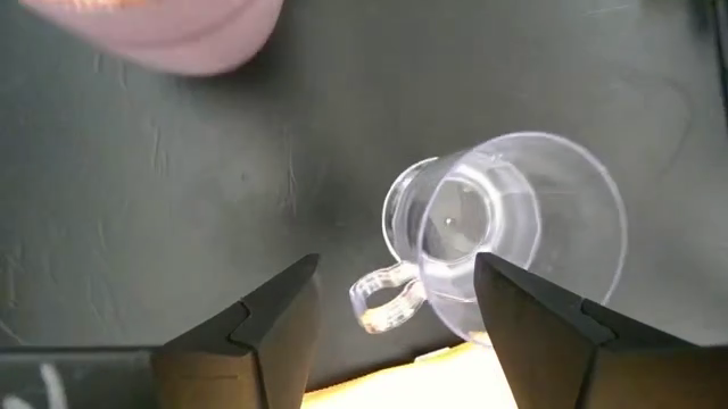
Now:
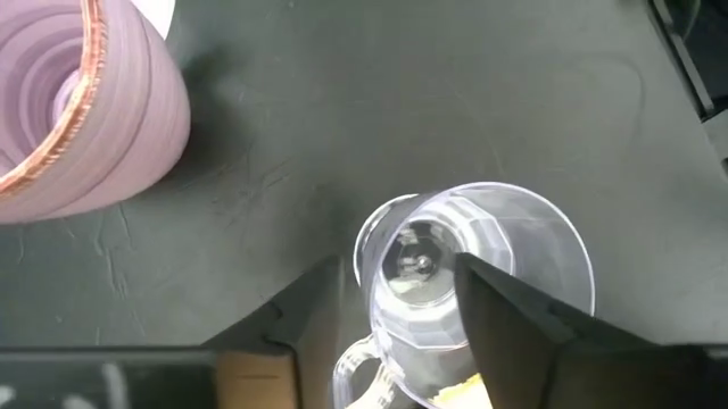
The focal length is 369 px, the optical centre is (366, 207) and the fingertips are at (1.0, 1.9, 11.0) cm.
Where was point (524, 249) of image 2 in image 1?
[555, 222]
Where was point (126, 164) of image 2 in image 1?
[203, 43]
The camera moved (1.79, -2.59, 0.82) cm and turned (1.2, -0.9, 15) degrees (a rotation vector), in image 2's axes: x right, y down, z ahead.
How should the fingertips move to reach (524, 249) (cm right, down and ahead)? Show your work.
Match in image 1: (555, 222)
Lens distortion: small
With the camera's turn undone = (555, 222) rotated by (-1.2, 0.9, -15) degrees = (561, 179)
Disparity in y = 179 − 249 = -70 px
Pixels from centre = 179 − 207 = -28 px
Depth = (focal length × move down − pixels from centre × move ahead) / disparity = (369 × (-2.59) − (-28) × 0.82) / (-70) = (-955.71 − (-22.96)) / (-70) = -932.75 / (-70) = 13.3 cm
Right of the camera = (x − centre x) × depth / focal length = (524 − 366) × 13.3 / 369 = 5.7 cm
Down from the camera = (y − centre y) × depth / focal length = (249 − 207) × 13.3 / 369 = 1.5 cm
Offset = (right, down, depth) − fingertips = (5.7, 1.5, 13.3) − (1.0, 1.9, 11.0) = (4.7, -0.4, 2.3) cm
Between the fingers? no
